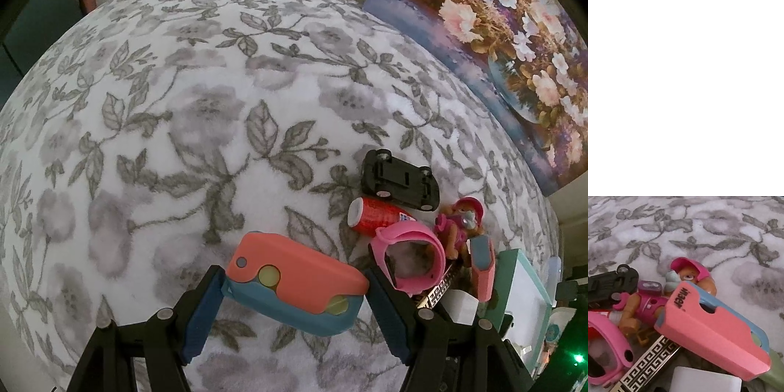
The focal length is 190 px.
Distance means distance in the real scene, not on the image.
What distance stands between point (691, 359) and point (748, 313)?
6.0 centimetres

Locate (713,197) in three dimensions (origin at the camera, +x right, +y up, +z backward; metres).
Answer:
(0.042, 0.173, -0.291)

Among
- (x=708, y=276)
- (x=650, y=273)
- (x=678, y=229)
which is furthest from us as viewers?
(x=678, y=229)

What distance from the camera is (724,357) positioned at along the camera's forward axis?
91 mm

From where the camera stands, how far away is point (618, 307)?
0.420 ft

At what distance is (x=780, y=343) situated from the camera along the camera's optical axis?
12.8 cm

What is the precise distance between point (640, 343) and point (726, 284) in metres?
0.092

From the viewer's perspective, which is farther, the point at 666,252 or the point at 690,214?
the point at 690,214

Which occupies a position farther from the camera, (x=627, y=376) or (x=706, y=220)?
(x=706, y=220)

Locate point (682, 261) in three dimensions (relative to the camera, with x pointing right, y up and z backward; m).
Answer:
(-0.003, 0.025, -0.141)

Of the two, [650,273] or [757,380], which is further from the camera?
[650,273]

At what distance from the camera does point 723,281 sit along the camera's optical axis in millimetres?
169

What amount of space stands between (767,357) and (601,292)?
13.8 cm

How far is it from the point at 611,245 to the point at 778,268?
0.203 meters

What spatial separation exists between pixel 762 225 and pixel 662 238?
0.432 feet

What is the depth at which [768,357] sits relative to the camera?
0.098 m

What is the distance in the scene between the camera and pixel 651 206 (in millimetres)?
291

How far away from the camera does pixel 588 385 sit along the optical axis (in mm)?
123

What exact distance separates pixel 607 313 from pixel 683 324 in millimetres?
81

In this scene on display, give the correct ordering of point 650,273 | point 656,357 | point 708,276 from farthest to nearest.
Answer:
point 650,273
point 708,276
point 656,357

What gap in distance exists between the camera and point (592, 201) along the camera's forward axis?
0.388 metres

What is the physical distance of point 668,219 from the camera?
250mm

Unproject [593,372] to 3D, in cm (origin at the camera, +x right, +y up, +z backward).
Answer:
(-7.1, -5.5, -11.9)
